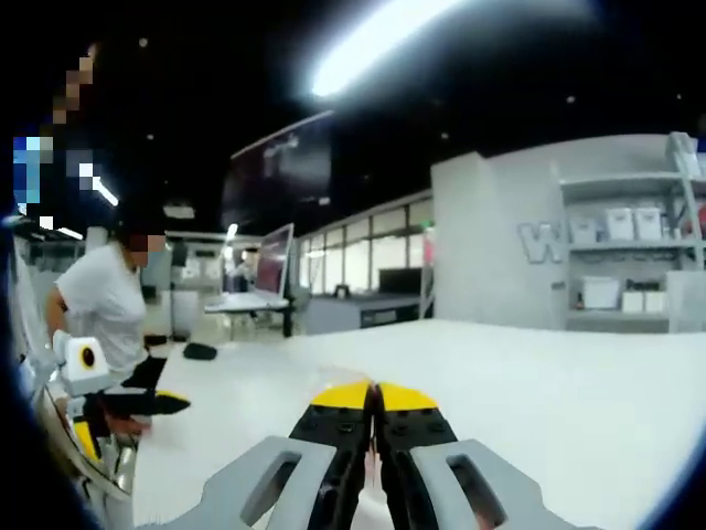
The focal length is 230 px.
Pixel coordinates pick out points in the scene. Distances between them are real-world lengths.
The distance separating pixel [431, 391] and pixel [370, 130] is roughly 2.90 meters.
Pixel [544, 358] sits 0.47 meters from the camera.
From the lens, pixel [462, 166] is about 2.68 meters away.
